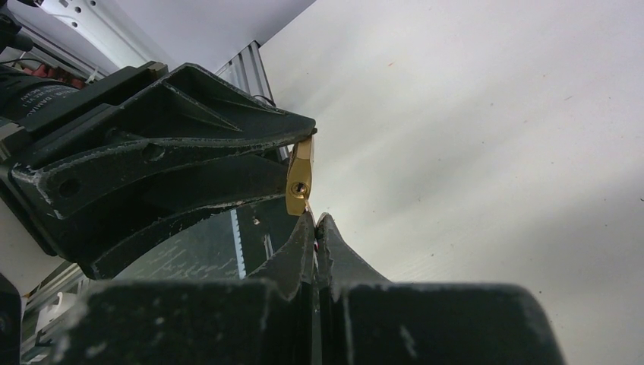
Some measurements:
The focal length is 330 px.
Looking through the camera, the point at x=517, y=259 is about 31 cm away.
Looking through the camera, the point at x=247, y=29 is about 71 cm away.
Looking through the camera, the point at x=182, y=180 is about 18 cm away.
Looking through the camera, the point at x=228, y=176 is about 19 cm away.
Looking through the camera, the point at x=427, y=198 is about 38 cm away.
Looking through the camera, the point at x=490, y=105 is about 38 cm away.
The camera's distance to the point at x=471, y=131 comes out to 38 cm.
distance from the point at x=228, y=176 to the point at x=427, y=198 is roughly 26 cm
